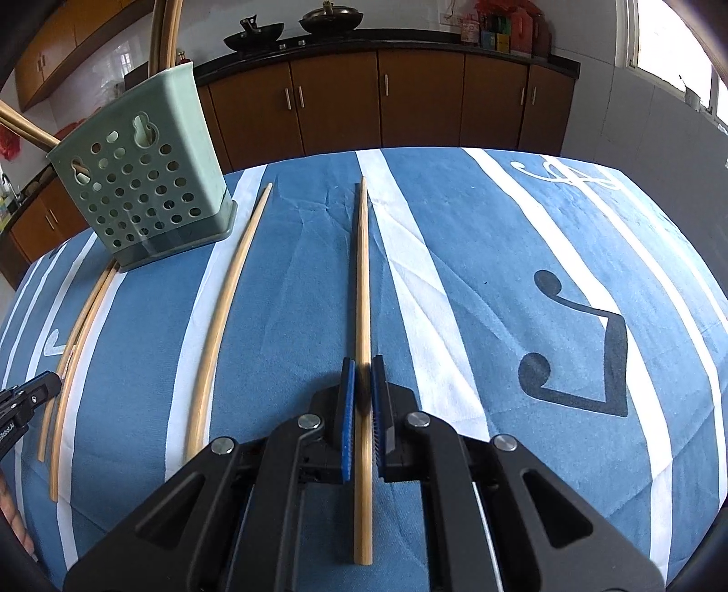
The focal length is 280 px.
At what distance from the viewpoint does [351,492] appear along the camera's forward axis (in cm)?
9.4

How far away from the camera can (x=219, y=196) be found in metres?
0.19

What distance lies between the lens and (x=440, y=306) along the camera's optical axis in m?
0.15

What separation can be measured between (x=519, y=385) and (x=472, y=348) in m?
0.03

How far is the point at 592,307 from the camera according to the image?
5.56 inches

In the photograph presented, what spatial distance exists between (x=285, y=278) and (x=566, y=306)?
0.18 m

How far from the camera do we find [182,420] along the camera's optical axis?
113 millimetres

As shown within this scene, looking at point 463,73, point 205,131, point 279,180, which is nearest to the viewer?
point 205,131

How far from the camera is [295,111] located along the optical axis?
3.386 feet

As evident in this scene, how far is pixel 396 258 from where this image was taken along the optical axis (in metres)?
0.17

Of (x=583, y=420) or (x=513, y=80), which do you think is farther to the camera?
(x=513, y=80)

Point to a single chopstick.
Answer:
(363, 283)

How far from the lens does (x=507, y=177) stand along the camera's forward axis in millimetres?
249

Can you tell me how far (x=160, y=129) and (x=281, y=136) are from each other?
1.21 m

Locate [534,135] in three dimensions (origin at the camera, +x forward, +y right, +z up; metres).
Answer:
(1.190, 0.978, 0.914)

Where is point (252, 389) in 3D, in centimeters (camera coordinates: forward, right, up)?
(12.5, -5.5, -4.6)

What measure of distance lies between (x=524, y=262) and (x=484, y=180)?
0.12 m

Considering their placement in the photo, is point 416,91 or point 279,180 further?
point 416,91
